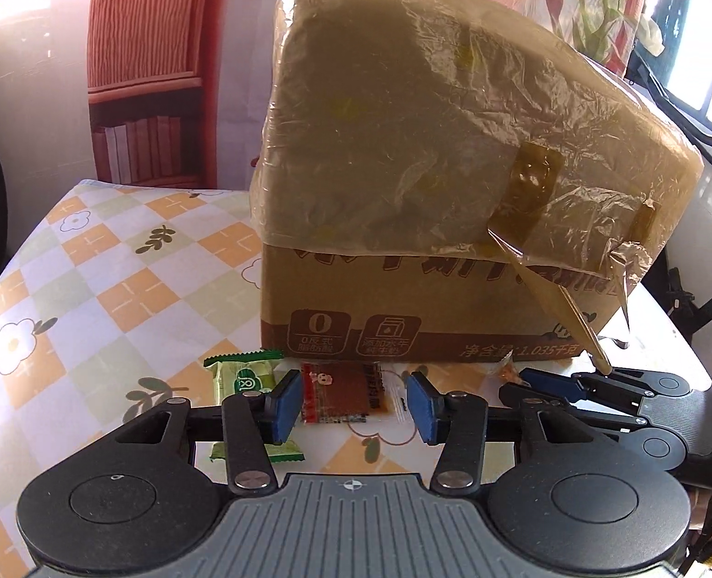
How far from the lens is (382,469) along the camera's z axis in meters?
0.184

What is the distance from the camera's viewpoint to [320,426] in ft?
0.647

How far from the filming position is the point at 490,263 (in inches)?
7.15

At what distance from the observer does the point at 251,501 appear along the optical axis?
0.172 feet

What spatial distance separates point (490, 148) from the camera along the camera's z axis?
13.3 cm

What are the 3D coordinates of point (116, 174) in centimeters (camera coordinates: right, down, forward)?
(-37.7, -18.4, 42.8)

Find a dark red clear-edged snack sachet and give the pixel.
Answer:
[341,396]

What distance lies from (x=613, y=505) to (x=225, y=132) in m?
0.573

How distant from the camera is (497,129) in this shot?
4.98 inches

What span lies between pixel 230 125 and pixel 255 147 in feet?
0.199

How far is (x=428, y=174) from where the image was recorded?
141mm

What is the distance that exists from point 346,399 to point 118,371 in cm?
15.5

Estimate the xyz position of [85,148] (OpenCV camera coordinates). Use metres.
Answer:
(-0.669, -0.356, 0.608)

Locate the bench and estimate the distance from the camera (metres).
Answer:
(106, 271), 0.247 metres

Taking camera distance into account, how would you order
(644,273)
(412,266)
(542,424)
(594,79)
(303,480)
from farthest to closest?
(644,273) > (412,266) > (594,79) > (542,424) > (303,480)

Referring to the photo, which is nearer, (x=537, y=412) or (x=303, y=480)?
(x=303, y=480)

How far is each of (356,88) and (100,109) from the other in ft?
1.579

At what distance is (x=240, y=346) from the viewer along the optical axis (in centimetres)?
22.8
